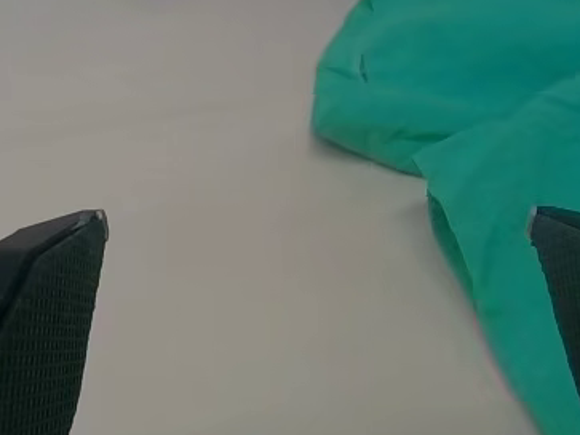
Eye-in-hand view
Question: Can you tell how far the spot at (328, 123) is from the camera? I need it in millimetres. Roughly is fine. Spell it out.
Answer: two hundred sixty-eight millimetres

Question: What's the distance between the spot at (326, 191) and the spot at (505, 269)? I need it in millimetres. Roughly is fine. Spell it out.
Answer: eighty-two millimetres

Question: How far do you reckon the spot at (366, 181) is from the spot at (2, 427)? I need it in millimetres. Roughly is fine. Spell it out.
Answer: two hundred millimetres

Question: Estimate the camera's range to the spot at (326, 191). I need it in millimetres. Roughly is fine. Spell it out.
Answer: two hundred fifty millimetres

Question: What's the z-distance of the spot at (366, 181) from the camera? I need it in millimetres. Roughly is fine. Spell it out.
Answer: two hundred fifty-three millimetres

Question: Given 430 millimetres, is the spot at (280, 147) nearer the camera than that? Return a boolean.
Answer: true

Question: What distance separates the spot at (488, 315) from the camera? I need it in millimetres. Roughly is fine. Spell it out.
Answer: one hundred eighty-four millimetres

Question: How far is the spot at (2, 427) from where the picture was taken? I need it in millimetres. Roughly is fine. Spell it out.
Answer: sixty-six millimetres

